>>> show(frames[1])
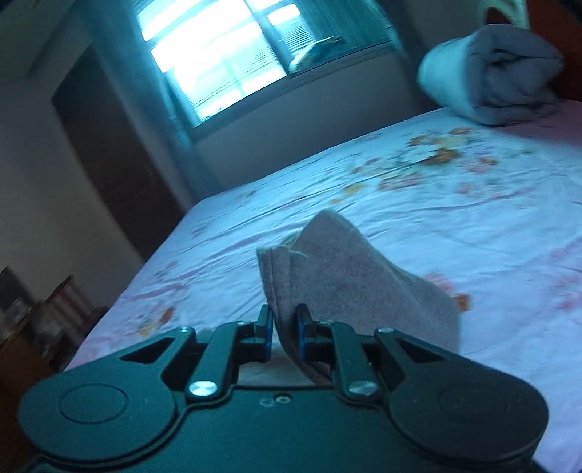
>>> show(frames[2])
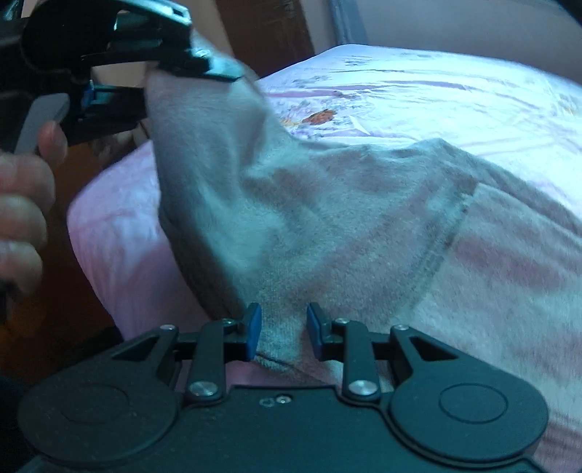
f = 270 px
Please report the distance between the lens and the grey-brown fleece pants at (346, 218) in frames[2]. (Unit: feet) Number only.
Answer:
0.7
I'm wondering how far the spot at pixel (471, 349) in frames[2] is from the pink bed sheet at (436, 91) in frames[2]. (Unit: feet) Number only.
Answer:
1.6
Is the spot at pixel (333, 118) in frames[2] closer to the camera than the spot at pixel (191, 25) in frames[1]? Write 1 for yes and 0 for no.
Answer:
1
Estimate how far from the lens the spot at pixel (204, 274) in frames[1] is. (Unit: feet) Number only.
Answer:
2.4
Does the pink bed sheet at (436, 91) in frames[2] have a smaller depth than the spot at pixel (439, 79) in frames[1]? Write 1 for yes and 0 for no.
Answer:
1
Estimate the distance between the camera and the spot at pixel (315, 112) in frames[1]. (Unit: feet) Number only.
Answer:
5.1
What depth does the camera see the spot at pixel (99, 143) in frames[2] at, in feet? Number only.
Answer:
4.4
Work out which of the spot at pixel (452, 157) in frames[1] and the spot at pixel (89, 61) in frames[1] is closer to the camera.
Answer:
spot at pixel (452, 157) in frames[1]
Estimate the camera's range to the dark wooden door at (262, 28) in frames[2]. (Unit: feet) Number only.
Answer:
5.3
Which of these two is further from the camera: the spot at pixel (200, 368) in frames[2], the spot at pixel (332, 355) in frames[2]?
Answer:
spot at pixel (332, 355) in frames[2]
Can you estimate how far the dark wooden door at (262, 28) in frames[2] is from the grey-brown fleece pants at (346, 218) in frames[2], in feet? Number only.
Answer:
7.4
